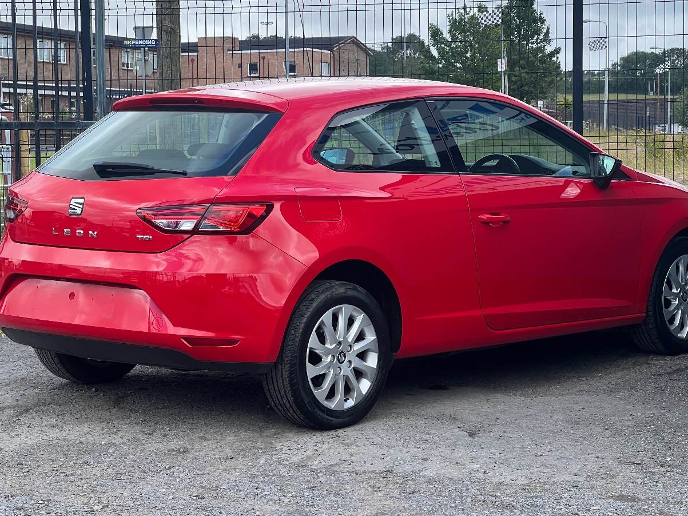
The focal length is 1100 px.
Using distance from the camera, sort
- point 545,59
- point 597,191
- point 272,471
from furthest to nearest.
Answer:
point 545,59
point 597,191
point 272,471

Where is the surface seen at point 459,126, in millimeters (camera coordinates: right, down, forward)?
(626, -711, 5973)

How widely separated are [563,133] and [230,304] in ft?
8.52

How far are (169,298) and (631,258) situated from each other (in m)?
3.10

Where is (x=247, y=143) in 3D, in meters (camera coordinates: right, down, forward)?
(-0.44, -0.53, 5.05)

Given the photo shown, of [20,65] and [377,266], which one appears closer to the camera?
[377,266]

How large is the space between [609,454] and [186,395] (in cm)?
232

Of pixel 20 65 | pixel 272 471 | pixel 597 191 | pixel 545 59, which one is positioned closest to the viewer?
pixel 272 471

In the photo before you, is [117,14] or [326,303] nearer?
[326,303]

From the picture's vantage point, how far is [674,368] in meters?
6.74

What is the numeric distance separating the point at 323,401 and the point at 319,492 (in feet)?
2.86

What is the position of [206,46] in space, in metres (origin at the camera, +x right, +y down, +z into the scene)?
(-1.24, -1.90, 9.92)

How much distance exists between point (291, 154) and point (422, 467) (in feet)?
5.07

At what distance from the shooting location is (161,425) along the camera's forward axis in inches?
211

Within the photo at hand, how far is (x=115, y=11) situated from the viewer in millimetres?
9573

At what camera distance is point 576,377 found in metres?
6.55

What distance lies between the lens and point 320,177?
16.9 ft

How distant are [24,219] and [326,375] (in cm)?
164

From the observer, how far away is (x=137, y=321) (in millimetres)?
4900

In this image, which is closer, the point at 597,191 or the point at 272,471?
the point at 272,471

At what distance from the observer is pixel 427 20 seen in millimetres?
9372

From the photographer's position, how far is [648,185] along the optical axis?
681cm

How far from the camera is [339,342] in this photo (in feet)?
17.1
